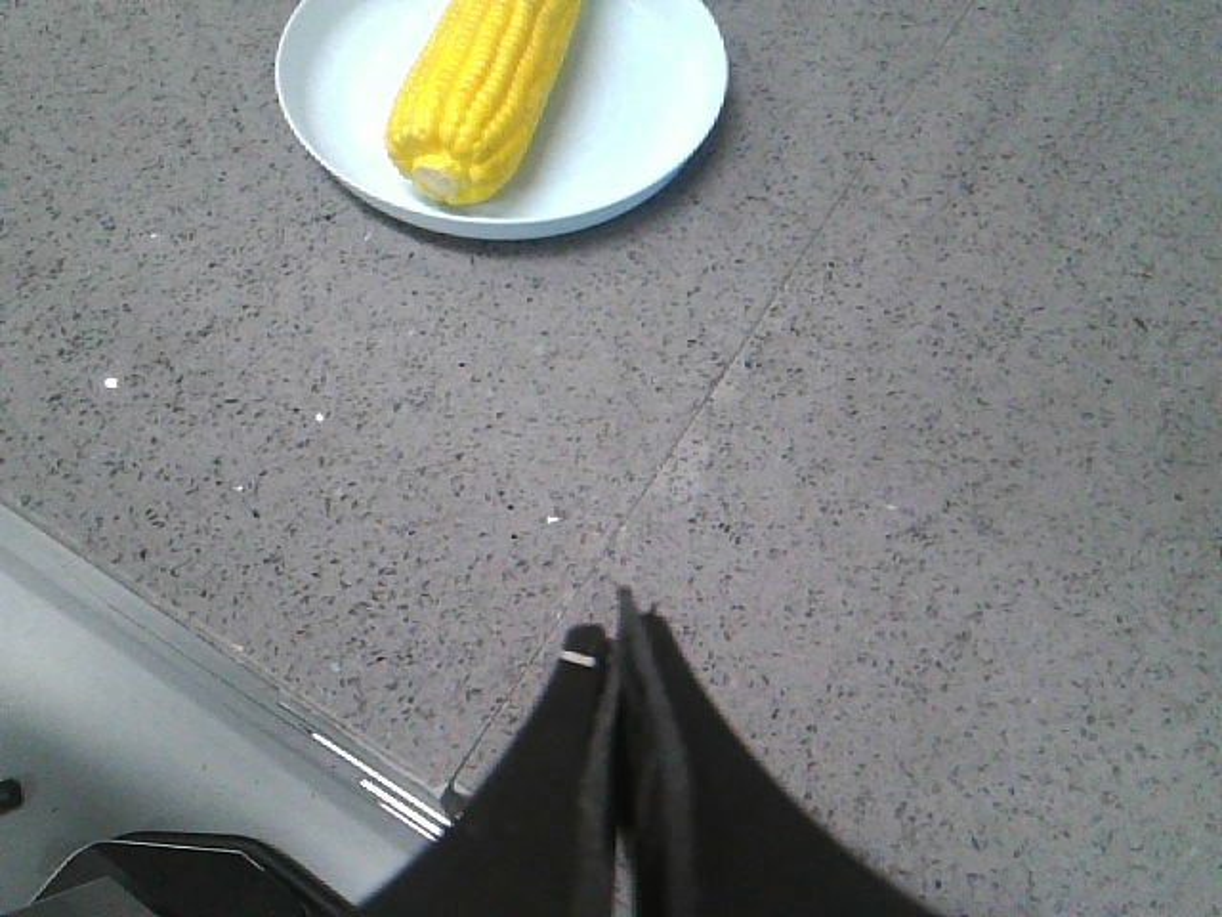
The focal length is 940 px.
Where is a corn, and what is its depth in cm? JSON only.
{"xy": [472, 96], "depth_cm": 33.9}
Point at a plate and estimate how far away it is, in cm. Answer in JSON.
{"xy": [638, 94], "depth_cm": 40.7}
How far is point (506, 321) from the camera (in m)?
0.34
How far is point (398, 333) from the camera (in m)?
0.34
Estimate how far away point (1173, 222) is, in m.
0.39
